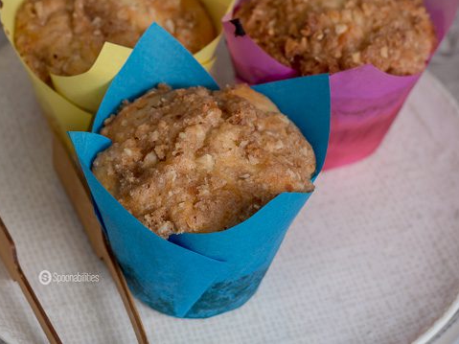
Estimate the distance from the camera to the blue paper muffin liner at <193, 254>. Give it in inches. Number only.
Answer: 15.7
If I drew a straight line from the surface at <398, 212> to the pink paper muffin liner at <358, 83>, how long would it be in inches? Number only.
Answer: 2.0
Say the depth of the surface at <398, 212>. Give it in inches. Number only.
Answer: 18.4
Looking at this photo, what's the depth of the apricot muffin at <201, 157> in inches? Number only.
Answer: 16.4
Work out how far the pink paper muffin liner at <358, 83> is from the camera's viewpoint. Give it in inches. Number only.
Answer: 17.6
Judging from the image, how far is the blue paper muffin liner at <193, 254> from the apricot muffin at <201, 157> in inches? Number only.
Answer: 1.3
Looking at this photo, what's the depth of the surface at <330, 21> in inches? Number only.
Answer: 18.1
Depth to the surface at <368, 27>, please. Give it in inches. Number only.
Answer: 18.2
